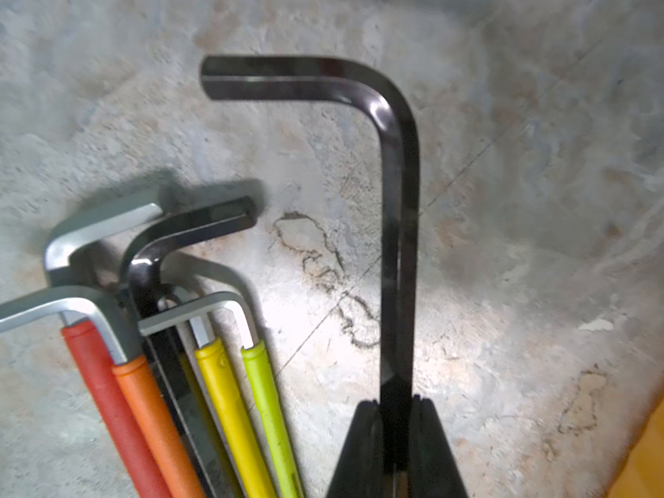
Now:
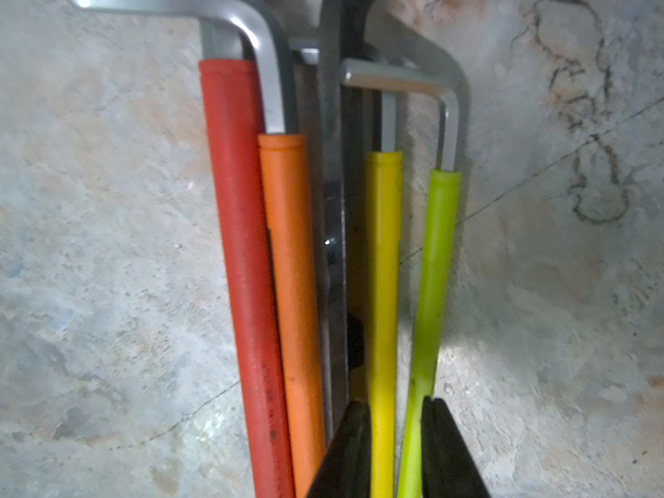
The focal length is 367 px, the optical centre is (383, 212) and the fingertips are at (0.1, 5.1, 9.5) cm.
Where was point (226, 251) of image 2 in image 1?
[117, 445]
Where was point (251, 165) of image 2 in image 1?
[115, 386]
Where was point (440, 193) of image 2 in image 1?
[252, 363]
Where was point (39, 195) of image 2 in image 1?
out of view
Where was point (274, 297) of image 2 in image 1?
[161, 476]
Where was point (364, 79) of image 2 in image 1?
[157, 327]
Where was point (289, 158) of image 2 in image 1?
[136, 376]
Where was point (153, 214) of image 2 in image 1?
[69, 422]
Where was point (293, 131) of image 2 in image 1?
[133, 357]
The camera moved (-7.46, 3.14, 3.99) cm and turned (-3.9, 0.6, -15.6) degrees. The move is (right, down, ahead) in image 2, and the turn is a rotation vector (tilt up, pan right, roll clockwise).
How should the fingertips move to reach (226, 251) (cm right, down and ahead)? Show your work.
In image 1: (117, 445)
Lens distortion: small
Corrected for the turn = (117, 445) rotated by (3.9, -0.6, 15.6) degrees = (72, 336)
Shift in x = 72 − 226 = -154 px
Pixels from centre = 72 − 383 = -311 px
Depth = (focal length × move right − pixels from centre × move ahead) ÷ shift = (367 × (-7.46) − (-311) × 3.99) ÷ (-154) = (-2737.82 − (-1240.89)) ÷ (-154) = -1496.93 ÷ (-154) = 9.7 cm
Right of the camera = (x − centre x) × depth ÷ focal length = (226 − 383) × 9.7 ÷ 367 = -4.1 cm
Down from the camera = (y − centre y) × depth ÷ focal length = (251 − 212) × 9.7 ÷ 367 = 1.0 cm
From the fingertips = (right, down, depth) − fingertips = (-4.1, 1.0, 9.7) − (0.1, 5.1, 9.5) = (-4.2, -4.1, 0.2) cm
Between the fingers? no
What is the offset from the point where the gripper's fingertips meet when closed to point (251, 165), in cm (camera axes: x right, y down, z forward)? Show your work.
In image 1: (115, 386)
Lens distortion: small
Corrected for the turn = (115, 386) rotated by (3.9, -0.6, 15.6) degrees = (82, 281)
Shift in x = 82 − 251 = -169 px
Pixels from centre = 82 − 383 = -301 px
Depth = (focal length × move right − pixels from centre × move ahead) ÷ shift = (367 × (-7.46) − (-301) × 3.99) ÷ (-169) = (-2737.82 − (-1200.99)) ÷ (-169) = -1536.83 ÷ (-169) = 9.1 cm
Right of the camera = (x − centre x) × depth ÷ focal length = (251 − 383) × 9.1 ÷ 367 = -3.3 cm
Down from the camera = (y − centre y) × depth ÷ focal length = (165 − 212) × 9.1 ÷ 367 = -1.2 cm
From the fingertips = (right, down, depth) − fingertips = (-3.3, -1.2, 9.1) − (0.1, 5.1, 9.5) = (-3.4, -6.3, -0.4) cm
Between the fingers? no
